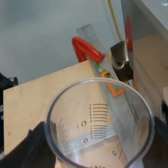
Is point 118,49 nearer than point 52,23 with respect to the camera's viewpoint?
Yes

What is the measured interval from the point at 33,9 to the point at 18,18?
0.271 ft

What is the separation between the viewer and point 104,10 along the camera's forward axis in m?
1.083

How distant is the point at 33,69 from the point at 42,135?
1198 mm

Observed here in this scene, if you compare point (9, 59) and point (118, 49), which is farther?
point (9, 59)

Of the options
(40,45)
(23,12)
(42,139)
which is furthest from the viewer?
(40,45)

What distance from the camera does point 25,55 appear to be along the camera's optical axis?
117.1cm

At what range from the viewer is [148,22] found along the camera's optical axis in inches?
9.81

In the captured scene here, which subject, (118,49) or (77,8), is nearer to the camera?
(118,49)

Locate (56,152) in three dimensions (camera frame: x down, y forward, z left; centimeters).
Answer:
(3.0, 9.2, 1.2)

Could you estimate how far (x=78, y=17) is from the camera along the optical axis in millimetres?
1071

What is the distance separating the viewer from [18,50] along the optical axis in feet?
3.735

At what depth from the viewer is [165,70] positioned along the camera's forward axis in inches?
9.89

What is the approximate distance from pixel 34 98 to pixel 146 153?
551 mm

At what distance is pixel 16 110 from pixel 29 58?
2.050 feet

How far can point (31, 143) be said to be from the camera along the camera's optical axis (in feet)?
0.300

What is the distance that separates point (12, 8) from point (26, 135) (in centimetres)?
64.0

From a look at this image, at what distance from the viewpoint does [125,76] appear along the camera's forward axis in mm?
520

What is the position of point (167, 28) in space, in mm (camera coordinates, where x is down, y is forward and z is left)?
(-54, 209, -82)

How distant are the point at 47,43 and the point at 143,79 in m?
0.866

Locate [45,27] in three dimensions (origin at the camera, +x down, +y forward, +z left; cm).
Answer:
(-27.8, 107.2, 19.3)

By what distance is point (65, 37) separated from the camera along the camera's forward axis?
3.747 ft

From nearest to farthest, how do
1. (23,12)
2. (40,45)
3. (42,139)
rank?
(42,139)
(23,12)
(40,45)
